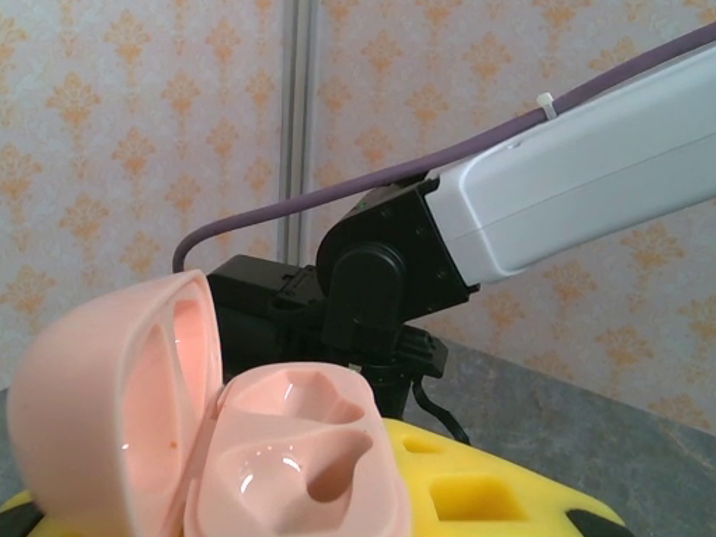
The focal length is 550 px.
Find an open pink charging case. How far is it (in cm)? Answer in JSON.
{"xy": [290, 480], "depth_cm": 6.3}
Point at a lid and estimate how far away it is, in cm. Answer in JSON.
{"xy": [108, 424], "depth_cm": 5.0}
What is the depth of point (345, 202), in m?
0.82
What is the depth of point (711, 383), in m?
0.59
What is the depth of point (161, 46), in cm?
62.6
